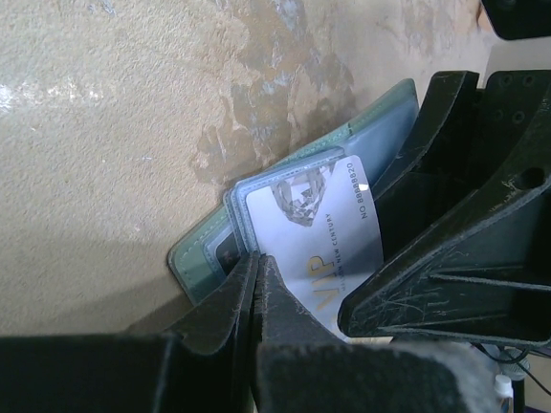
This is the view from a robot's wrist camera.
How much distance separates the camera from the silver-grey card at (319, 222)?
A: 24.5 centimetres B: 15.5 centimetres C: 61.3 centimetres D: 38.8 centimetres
B: 15.5 centimetres
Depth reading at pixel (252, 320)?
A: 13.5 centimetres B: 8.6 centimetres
B: 8.6 centimetres
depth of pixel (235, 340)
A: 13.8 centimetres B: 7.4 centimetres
B: 7.4 centimetres
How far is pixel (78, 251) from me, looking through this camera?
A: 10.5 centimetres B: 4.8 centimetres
A: 10.5 centimetres
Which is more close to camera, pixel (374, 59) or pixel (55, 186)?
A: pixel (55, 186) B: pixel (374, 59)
A: pixel (55, 186)
